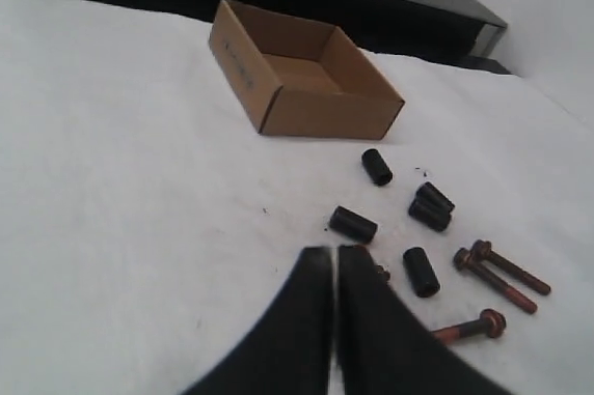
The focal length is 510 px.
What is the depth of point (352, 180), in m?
0.389
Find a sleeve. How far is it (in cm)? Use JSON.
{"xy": [353, 223], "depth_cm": 33.9}
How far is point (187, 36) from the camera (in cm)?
44.2
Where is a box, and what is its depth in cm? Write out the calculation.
Pixel: (329, 114)
Edges: (215, 59), (402, 106)
Size in pixels = √((402 - 215)² + (106 - 59)²) = 193 px
Actual size ≈ 16.9 cm
Depth = focal length × actual size / size in pixels = 510 × 16.9 / 193 = 44.7 cm
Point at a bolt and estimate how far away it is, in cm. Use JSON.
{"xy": [468, 328], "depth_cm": 31.8}
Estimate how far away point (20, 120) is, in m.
0.306
